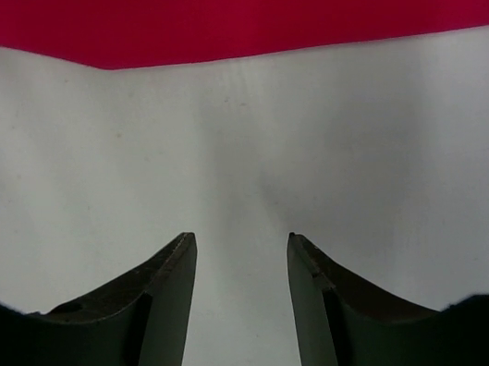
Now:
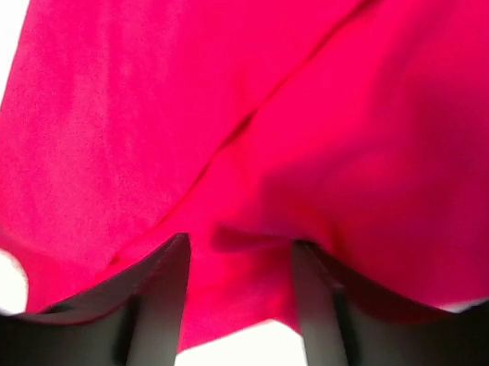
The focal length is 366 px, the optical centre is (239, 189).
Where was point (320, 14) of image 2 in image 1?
out of view
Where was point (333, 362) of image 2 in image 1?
on the gripper
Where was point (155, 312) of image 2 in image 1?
on the gripper
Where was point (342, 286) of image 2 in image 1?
on the gripper
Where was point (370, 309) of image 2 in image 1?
on the gripper
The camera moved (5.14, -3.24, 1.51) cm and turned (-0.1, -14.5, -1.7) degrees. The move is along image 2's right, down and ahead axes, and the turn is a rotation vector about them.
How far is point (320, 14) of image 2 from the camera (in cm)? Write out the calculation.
Match in image 1: out of view, so can't triangulate
Estimated depth ≈ 10.7 cm
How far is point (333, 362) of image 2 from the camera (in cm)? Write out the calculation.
Match in image 1: it moves with the camera, so can't triangulate
Estimated depth ≈ 7.8 cm
